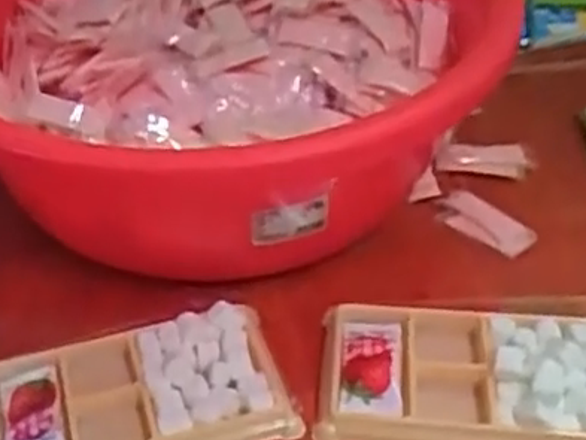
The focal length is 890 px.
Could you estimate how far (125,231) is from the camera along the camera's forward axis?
413mm

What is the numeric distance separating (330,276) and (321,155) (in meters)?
0.106

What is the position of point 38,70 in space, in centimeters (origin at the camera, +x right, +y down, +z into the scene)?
(-14.2, -8.3, 48.0)

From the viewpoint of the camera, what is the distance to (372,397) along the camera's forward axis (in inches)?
15.76

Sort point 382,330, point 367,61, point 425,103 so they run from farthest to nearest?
point 367,61 → point 382,330 → point 425,103

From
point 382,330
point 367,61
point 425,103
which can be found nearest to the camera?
point 425,103

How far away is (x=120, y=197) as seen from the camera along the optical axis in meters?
0.382

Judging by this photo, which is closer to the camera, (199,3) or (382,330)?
(382,330)

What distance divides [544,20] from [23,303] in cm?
40.9

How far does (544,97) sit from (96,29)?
0.283m

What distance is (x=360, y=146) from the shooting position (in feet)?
1.195

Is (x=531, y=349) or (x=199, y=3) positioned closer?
(x=531, y=349)

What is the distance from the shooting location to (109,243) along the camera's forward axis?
42.7cm

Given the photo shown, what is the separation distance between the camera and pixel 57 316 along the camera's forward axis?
0.441 metres

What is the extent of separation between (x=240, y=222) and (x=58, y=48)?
16.1 centimetres

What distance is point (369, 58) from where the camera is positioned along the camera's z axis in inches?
19.31

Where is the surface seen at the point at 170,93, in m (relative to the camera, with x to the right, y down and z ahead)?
(-0.065, -0.068, 0.468)

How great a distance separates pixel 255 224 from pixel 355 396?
8.8 cm

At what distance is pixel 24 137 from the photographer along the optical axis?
14.62 inches

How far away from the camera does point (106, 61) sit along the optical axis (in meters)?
0.466

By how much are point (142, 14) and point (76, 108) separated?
0.286 feet

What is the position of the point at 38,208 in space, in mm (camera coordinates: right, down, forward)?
(-123, -6, 418)
